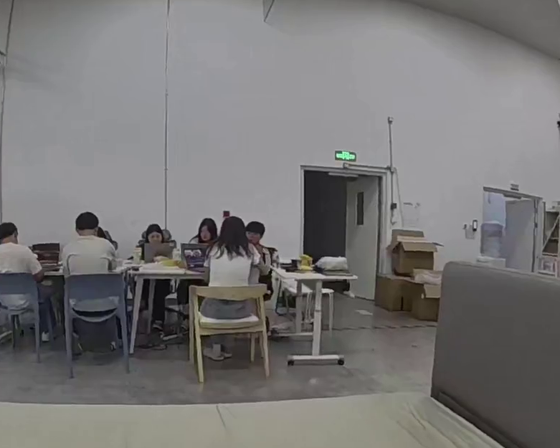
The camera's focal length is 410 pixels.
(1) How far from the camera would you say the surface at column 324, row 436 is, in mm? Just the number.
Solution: 1097
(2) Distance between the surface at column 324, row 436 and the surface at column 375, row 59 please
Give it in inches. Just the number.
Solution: 275.4
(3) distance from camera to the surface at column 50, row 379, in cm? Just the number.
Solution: 254.5
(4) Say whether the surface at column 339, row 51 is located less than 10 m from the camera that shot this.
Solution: Yes
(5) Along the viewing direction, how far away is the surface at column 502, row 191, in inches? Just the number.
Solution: 301.7
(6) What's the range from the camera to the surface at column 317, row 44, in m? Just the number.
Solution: 6.624
